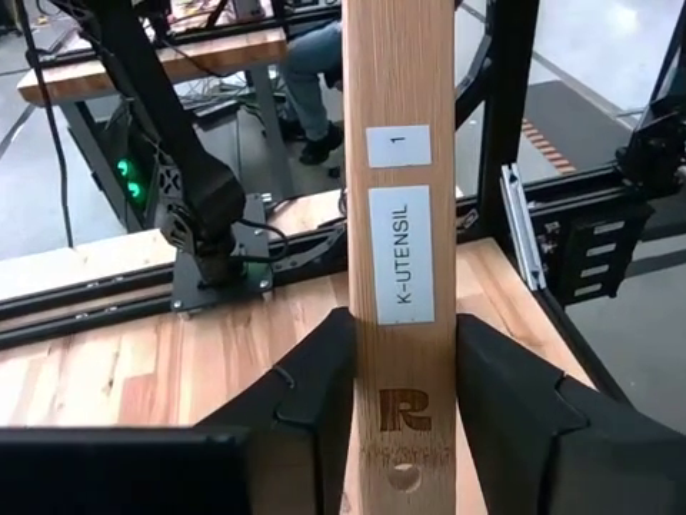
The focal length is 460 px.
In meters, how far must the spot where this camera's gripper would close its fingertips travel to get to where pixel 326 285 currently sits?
0.493

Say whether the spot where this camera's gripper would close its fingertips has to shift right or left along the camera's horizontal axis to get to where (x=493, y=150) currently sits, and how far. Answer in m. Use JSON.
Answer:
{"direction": "right", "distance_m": 0.164}

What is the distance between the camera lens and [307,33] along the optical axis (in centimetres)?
191.9

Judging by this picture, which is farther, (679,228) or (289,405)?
(679,228)

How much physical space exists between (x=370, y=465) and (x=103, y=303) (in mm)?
605

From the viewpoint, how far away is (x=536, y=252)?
1.825 ft

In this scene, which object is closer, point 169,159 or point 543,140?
point 169,159

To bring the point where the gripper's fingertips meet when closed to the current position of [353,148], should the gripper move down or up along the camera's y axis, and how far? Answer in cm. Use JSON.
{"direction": "up", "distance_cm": 4.3}

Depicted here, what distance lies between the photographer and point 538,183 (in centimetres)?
67.1

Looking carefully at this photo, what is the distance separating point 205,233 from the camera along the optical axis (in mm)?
529

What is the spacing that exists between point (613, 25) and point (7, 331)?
11.967 feet

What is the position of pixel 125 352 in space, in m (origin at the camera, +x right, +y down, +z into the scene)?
(-0.260, 0.114, 0.562)

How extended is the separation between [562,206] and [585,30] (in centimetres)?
325.5

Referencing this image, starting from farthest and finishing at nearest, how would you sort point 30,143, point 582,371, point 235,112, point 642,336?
point 30,143 → point 235,112 → point 642,336 → point 582,371

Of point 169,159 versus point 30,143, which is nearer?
point 169,159

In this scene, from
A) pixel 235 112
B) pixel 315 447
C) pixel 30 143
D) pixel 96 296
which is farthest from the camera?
pixel 30 143

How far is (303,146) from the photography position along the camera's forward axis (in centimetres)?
240.9

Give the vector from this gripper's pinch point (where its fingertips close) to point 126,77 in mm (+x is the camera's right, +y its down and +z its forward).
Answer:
(-218, -189, 335)

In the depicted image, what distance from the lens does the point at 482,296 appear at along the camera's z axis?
551mm

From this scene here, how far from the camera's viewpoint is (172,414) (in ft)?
1.608

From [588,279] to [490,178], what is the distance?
0.898 ft

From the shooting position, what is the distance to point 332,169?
229.4cm

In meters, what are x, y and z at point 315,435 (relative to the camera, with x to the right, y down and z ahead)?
(-0.004, 0.023, 0.060)

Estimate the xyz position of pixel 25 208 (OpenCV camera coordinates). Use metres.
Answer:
(-1.687, -0.262, 2.515)

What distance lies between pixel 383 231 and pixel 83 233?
249.9 cm

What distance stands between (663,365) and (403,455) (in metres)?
1.611

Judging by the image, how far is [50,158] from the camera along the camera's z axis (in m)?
2.928
